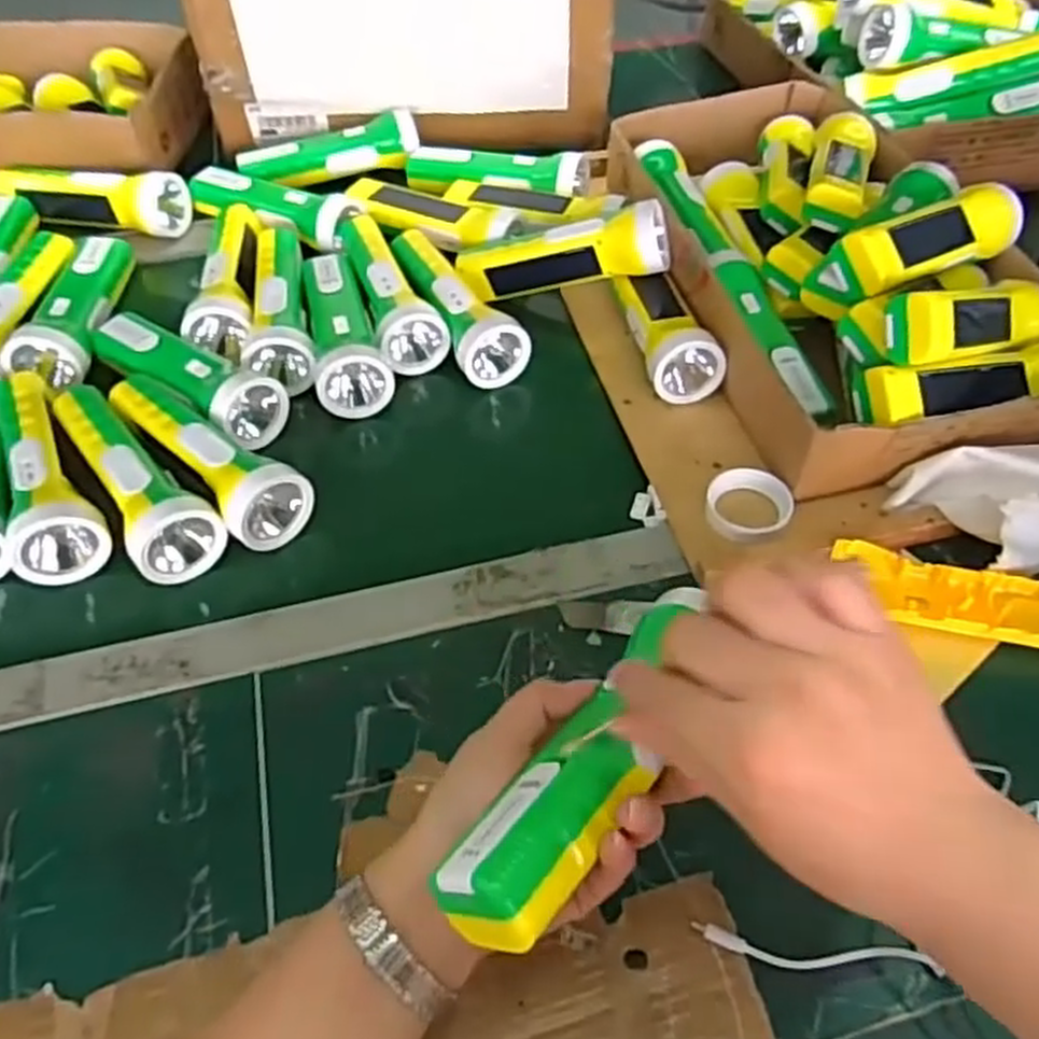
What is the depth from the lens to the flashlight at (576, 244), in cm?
67.7
